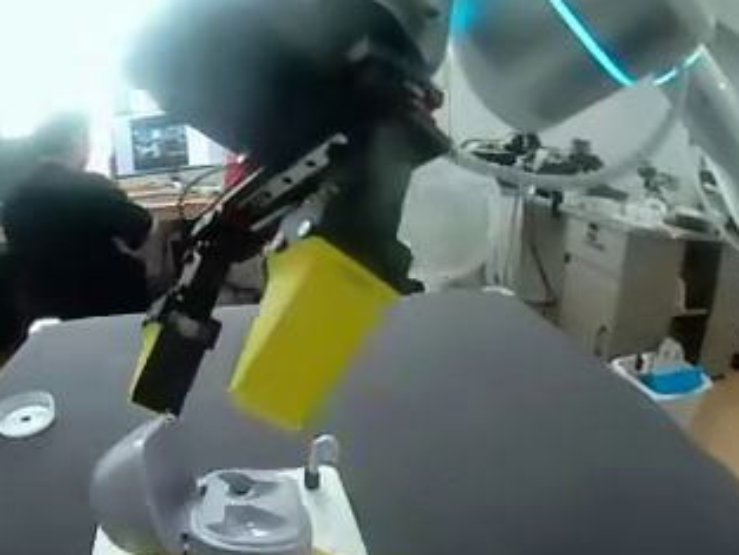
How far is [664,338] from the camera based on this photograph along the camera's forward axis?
1.738m

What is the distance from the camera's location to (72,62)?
223.9 cm

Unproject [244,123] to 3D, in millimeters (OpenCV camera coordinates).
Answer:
(-42, -56, 169)

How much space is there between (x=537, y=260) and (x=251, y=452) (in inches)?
81.71

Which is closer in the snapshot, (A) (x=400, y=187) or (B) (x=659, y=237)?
(A) (x=400, y=187)

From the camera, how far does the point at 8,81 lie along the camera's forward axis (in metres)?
2.130

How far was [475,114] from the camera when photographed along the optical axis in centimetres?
290.7

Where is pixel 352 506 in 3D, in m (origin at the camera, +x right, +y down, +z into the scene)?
(-0.006, 0.143, 0.290)

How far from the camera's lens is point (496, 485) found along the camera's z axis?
1.038ft

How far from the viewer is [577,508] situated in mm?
293

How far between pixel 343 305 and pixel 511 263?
244.8 centimetres

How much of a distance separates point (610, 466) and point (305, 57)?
349mm

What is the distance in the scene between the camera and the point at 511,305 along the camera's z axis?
2.245 feet

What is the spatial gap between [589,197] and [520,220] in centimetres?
45.2

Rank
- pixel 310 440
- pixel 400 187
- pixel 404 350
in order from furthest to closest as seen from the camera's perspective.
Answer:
pixel 404 350
pixel 310 440
pixel 400 187

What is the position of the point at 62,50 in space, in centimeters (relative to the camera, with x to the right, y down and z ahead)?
(-158.5, -137.1, 220.2)

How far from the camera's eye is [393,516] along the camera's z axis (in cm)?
28.4

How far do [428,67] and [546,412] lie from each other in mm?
310

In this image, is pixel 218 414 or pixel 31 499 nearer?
pixel 31 499

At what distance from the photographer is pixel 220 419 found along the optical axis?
1.248ft

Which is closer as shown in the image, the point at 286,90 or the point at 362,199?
the point at 362,199

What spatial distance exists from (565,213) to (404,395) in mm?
1775

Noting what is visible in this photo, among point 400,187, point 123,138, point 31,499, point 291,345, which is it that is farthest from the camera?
point 123,138
